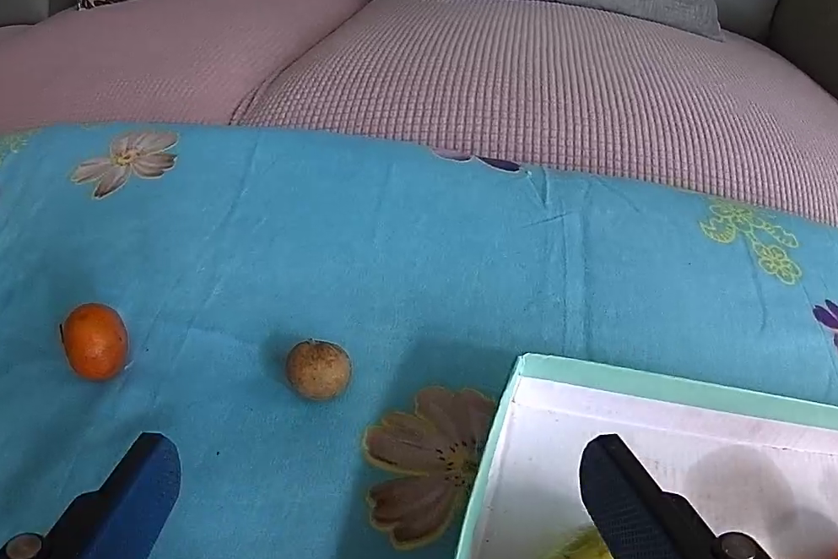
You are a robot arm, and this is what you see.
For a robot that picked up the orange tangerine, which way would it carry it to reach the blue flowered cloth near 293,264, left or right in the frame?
Right
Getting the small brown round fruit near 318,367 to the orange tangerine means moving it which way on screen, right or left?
Left
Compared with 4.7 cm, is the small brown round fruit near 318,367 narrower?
Yep
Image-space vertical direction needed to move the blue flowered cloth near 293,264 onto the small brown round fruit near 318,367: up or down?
Down
